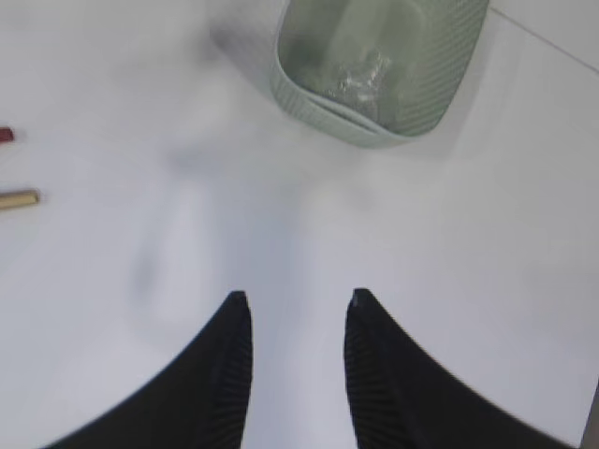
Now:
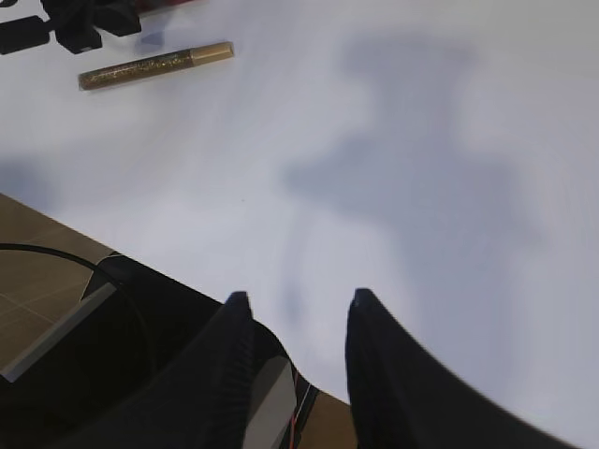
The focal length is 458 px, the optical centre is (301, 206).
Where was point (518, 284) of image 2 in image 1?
[306, 414]
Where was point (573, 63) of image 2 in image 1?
[347, 222]
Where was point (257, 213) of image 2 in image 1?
[59, 367]
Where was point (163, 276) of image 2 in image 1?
out of view
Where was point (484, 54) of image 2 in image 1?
[279, 212]
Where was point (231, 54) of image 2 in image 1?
[36, 202]
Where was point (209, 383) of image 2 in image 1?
on the gripper
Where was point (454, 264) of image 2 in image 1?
[253, 401]
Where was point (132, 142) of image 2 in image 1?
out of view
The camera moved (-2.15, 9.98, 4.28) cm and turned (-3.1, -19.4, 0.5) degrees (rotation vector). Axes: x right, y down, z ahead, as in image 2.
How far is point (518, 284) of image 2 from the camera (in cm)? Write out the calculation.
In image 1: (306, 414)
Lens distortion: small
Without the rotation = (306, 414) rotated by (3.1, 19.4, -0.5) degrees = (468, 396)
Parallax in y = 396 - 284 = 112 px
Pixels from centre = 396 - 206 = 190 px
Depth = (focal length * move down - pixels from centre * move ahead) / parallax = (458 * 9.98 - 190 * 4.28) / 112 = (4570.84 - 813.2) / 112 = 3757.64 / 112 = 33.6 cm
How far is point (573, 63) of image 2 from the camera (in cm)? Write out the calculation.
In image 1: (347, 222)
Lens distortion: small
Without the rotation = (347, 222) rotated by (3.1, 19.4, -0.5) degrees = (516, 196)
Parallax in y = 196 - 63 = 133 px
Pixels from centre = 196 - 206 = -10 px
Depth = (focal length * move down - pixels from centre * move ahead) / parallax = (458 * 9.98 - (-10) * 4.28) / 133 = (4570.84 - (-42.8)) / 133 = 4613.64 / 133 = 34.7 cm
